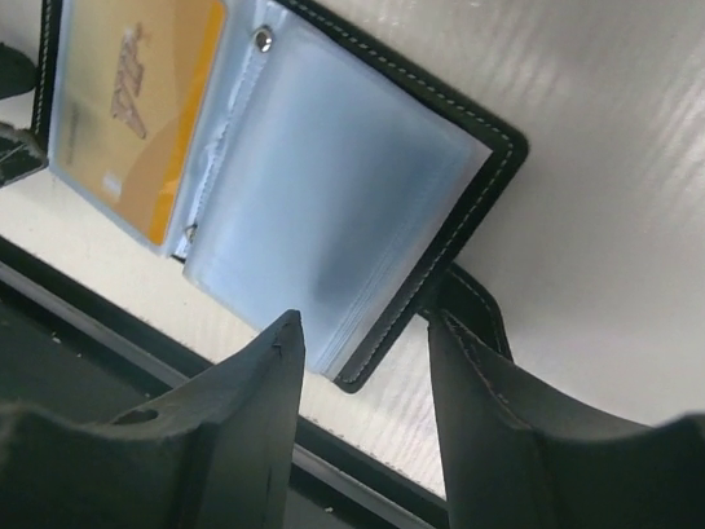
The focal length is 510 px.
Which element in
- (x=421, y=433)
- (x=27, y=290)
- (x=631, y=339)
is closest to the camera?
(x=631, y=339)

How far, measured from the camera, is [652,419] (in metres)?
0.138

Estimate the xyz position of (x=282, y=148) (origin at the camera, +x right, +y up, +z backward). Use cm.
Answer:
(-1.9, 3.2, -14.1)

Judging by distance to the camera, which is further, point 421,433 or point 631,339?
point 421,433

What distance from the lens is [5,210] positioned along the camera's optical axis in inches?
8.88

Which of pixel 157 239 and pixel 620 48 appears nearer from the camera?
pixel 620 48

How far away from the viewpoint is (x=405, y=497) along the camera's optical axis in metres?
0.193

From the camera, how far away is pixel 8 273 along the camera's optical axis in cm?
25.0

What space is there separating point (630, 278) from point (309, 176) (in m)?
0.089

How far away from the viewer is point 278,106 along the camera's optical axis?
138 mm

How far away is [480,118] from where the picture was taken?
0.126 metres

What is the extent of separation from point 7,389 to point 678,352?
0.312 meters

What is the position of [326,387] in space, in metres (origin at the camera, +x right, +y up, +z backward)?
(-0.009, -0.045, -0.185)

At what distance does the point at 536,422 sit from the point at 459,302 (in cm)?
7.6

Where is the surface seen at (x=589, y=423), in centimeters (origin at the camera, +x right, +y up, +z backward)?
(3.2, -2.2, -6.8)

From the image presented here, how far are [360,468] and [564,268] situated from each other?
0.375ft

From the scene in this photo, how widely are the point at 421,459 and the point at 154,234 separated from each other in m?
0.123

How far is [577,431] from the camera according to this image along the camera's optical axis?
0.062 meters

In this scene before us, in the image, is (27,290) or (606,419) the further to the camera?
(27,290)

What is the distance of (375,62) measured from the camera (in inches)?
5.09

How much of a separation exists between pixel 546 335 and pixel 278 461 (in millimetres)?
81

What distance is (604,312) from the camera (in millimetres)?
133

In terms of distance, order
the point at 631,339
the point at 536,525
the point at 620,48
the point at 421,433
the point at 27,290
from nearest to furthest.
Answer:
1. the point at 536,525
2. the point at 620,48
3. the point at 631,339
4. the point at 421,433
5. the point at 27,290
